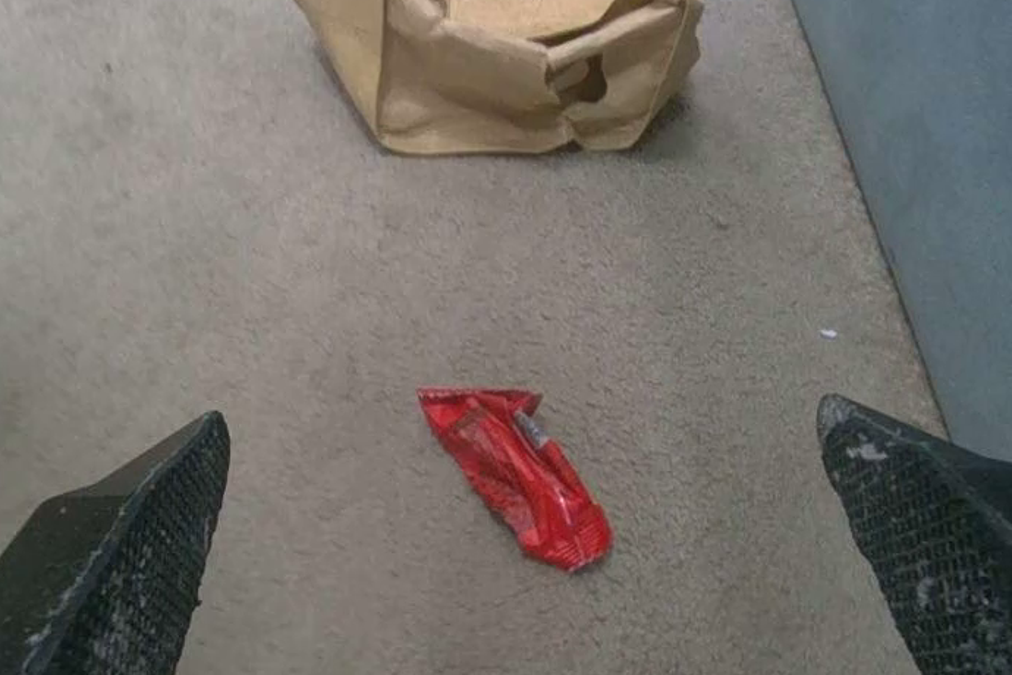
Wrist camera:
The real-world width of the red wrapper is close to 3 cm.
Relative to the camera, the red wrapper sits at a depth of 26 cm.
